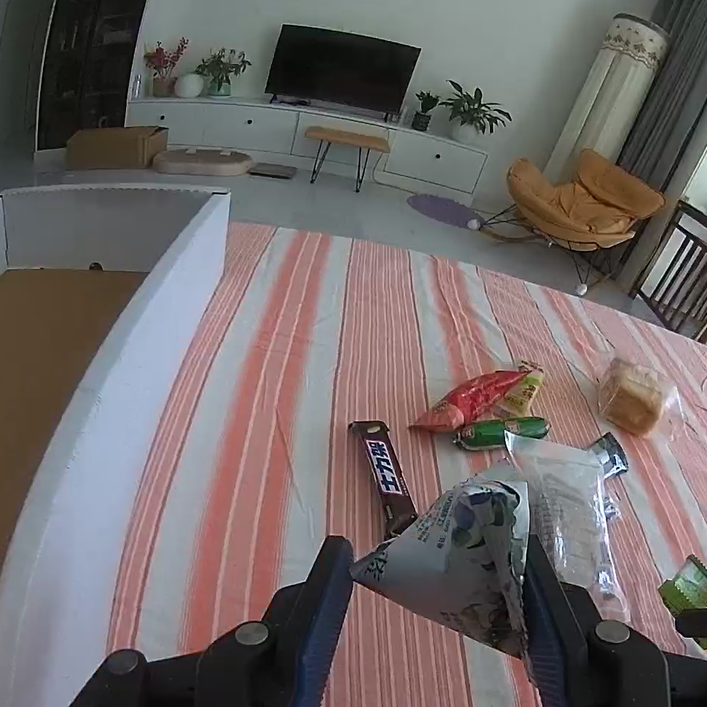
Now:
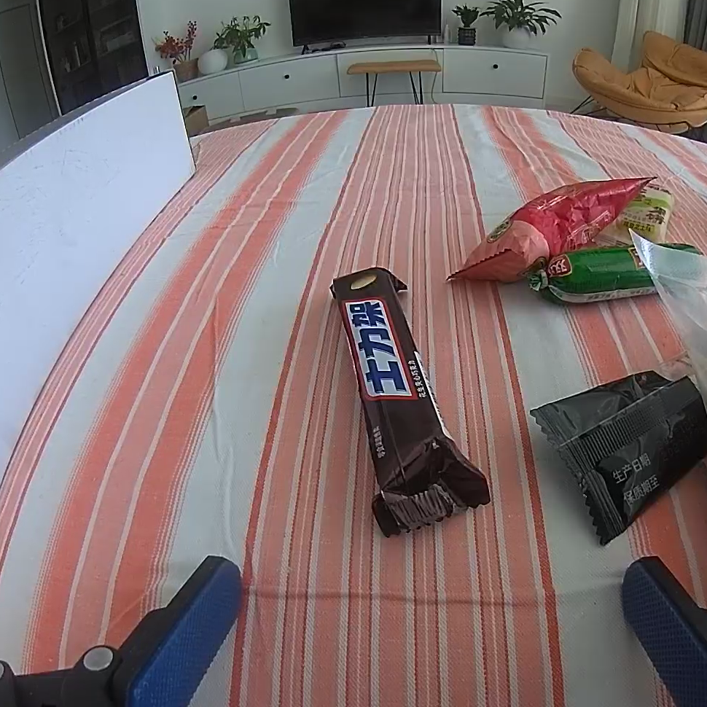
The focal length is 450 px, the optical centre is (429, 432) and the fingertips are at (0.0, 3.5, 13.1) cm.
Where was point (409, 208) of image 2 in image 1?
[384, 366]
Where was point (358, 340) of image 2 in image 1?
[375, 463]
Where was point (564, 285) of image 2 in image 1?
[468, 441]
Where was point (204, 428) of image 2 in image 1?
[291, 494]
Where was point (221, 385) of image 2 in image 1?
[296, 471]
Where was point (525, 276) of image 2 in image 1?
[449, 434]
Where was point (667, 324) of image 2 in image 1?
[514, 469]
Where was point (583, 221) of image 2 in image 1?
[484, 401]
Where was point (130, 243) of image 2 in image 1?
[191, 338]
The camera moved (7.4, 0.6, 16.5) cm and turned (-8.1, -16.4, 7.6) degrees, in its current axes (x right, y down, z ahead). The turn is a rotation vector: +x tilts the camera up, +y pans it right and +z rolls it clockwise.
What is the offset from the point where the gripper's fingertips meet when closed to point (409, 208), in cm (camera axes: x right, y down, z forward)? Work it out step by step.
Same point in image 1: (384, 366)
Lens distortion: noticeable, but triangulation still works here
With the camera's turn undone = (384, 366) rotated by (8.1, 16.4, -7.6) degrees = (501, 296)
Parallax in x = 501 − 409 = 92 px
Pixels from centre = 501 − 429 = 72 px
Depth = (focal length × move right − pixels from centre × move ahead) / parallax = (450 × 7.4 − 72 × 16.5) / 92 = (3330 − 1188) / 92 = 2142 / 92 = 23.3 cm
Right of the camera ≈ -1.1 cm
Down from the camera ≈ -12.7 cm
From the fingertips = (right, down, depth) − fingertips = (-1.1, -12.7, 23.3) − (0.0, 3.5, 13.1) = (-1.1, -16.2, 10.2) cm
Between the fingers? no
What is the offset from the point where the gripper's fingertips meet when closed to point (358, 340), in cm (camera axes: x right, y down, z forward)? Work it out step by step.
Same point in image 1: (375, 463)
Lens distortion: small
With the camera's turn undone = (375, 463) rotated by (8.1, 16.4, -7.6) degrees = (505, 397)
Parallax in x = 505 − 358 = 147 px
Pixels from centre = 505 − 429 = 76 px
Depth = (focal length × move right − pixels from centre × move ahead) / parallax = (450 × 7.4 − 76 × 16.5) / 147 = (3330 − 1254) / 147 = 2076 / 147 = 14.1 cm
Right of the camera = (x − centre x) × depth / focal length = (358 − 429) × 14.1 / 450 = -2.2 cm
Down from the camera = (y − centre y) × depth / focal length = (340 − 432) × 14.1 / 450 = -2.9 cm
From the fingertips = (right, down, depth) − fingertips = (-2.2, -2.9, 14.1) − (0.0, 3.5, 13.1) = (-2.2, -6.4, 1.0) cm
Between the fingers? no
